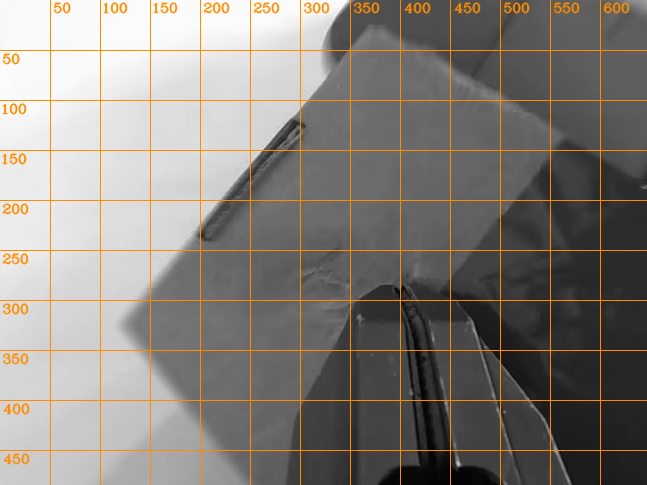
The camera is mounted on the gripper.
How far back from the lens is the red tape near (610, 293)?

About 87mm.

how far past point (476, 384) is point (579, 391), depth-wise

About 21mm.

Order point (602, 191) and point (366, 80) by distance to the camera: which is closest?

Point (602, 191).

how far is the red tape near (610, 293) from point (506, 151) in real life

About 33mm.

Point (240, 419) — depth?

About 104mm.

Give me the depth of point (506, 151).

About 103mm.

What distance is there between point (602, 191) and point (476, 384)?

About 49mm.

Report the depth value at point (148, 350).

About 112mm.

